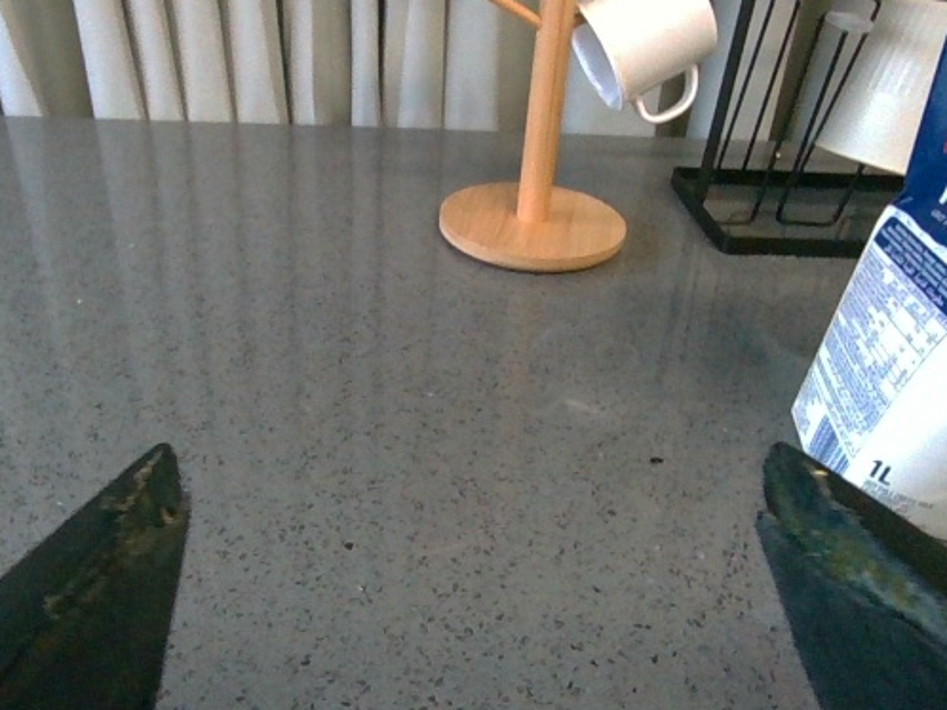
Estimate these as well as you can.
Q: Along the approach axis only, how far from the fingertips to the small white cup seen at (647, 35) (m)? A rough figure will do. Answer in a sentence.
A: Looking down the gripper's axis, the fingertips are behind the small white cup seen at (647, 35) by 0.38 m.
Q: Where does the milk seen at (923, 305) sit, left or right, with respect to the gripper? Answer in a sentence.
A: To reach the milk seen at (923, 305), the hand has to go right.
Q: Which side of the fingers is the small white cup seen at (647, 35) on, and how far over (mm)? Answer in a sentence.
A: Compared with the fingertips, the small white cup seen at (647, 35) sits off to the side by 142 mm right.
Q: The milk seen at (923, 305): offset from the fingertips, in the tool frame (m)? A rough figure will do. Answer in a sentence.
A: Using the gripper's own axes, the move from the fingertips to the milk seen at (923, 305) is 0.18 m right, 0.07 m down and 0.15 m forward.
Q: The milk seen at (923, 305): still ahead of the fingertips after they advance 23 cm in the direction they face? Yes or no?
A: No
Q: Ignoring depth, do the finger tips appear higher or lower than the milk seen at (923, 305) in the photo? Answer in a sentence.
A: The finger tips are lower in the photo.
